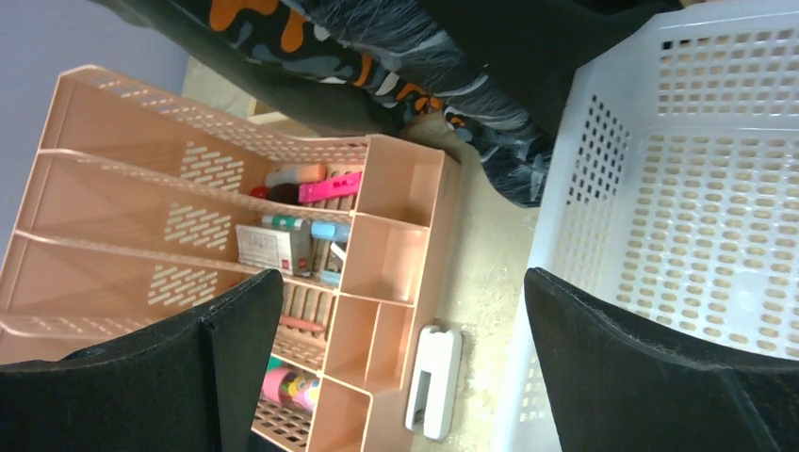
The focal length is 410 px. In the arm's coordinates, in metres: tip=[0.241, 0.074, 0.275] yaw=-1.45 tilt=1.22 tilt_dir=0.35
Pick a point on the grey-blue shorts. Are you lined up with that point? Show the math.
Grey-blue shorts: at (490, 122)
Spot straight below the gripper: (566, 313)
Offset right in the image ≈ -0.006 m
Offset up in the image ≈ 0.122 m
Image right, in the arm's axes = (cos(yaw), sin(yaw)) = (cos(-1.45), sin(-1.45)) = (0.121, -0.993)
Image up, in the arm's axes = (-sin(yaw), cos(yaw)) = (0.993, 0.121)
Move = offset right · image right + offset up · image up = -0.006 · (0.121, -0.993) + 0.122 · (0.993, 0.121) = (0.120, 0.021) m
New position = tip + move = (0.241, 0.074) + (0.120, 0.021) = (0.361, 0.095) m
Distance to move = √(0.120² + 0.021²) = 0.122 m
Lined up (within 0.02 m)? 0.122 ≥ 0.02, so no
